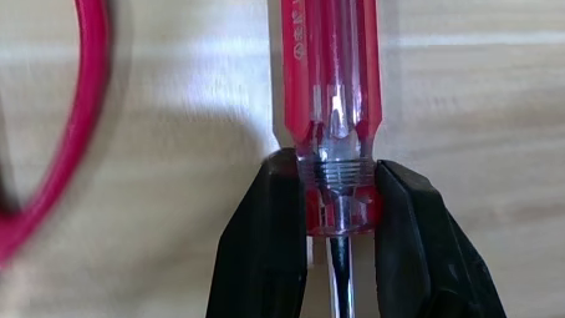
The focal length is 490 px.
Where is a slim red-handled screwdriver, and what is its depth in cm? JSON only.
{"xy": [326, 9], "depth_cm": 10.6}
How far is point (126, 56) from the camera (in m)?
0.121
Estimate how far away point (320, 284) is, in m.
0.121
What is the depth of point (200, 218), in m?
0.121
